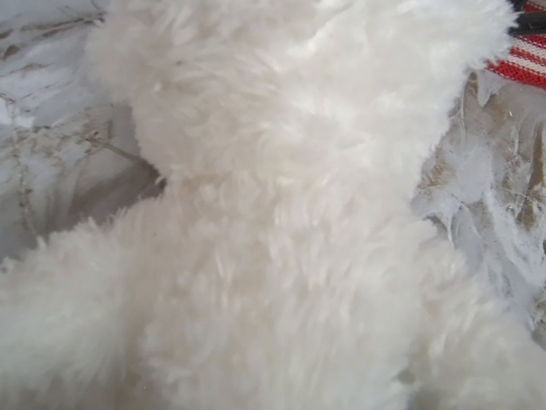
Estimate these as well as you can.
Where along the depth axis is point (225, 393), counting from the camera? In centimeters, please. Somewhere near 7.0 cm.
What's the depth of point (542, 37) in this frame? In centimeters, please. Around 22.6 cm.
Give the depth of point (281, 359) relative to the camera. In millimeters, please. Somewhere near 70 mm.
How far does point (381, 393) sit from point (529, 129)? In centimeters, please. Around 21.5 cm, point to point.
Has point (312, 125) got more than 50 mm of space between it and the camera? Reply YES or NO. YES
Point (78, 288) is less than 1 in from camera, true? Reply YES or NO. NO
